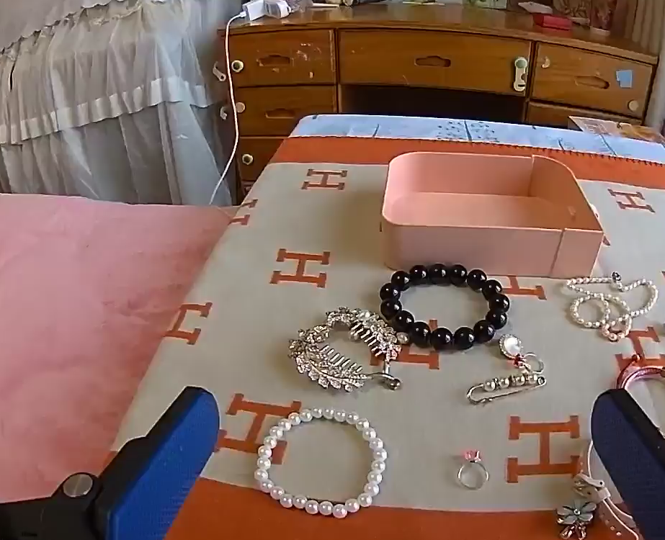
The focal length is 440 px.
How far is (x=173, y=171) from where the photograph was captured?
126.6 centimetres

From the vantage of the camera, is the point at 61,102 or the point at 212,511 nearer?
the point at 212,511

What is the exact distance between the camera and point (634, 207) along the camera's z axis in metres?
0.402

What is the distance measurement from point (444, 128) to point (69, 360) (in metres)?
0.587

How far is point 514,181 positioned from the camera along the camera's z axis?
41.7 centimetres

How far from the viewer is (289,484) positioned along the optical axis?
0.229 metres

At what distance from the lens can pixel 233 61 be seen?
1116 millimetres

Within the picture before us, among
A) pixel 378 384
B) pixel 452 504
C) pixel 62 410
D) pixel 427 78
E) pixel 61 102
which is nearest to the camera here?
pixel 452 504

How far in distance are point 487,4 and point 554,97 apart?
23.47 inches

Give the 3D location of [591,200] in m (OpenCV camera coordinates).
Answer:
(0.278, -0.077, 0.417)

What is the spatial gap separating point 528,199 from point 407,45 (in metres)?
0.758

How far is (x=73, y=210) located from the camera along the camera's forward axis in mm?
760

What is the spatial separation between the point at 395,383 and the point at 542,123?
101.7 cm

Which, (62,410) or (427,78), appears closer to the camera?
(62,410)

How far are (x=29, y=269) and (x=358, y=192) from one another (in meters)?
0.581

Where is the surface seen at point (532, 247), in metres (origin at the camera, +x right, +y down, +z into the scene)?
(0.153, -0.018, 0.318)

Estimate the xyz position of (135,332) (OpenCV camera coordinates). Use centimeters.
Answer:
(-24.7, 7.6, 51.1)

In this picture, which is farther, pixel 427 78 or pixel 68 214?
pixel 427 78

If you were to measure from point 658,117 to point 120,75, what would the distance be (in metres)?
1.515

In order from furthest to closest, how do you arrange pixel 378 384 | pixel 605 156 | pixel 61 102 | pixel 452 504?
pixel 61 102 > pixel 605 156 > pixel 378 384 > pixel 452 504

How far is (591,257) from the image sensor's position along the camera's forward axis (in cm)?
31.1

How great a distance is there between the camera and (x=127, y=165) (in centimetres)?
131.8

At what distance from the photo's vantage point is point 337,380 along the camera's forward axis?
0.280 m
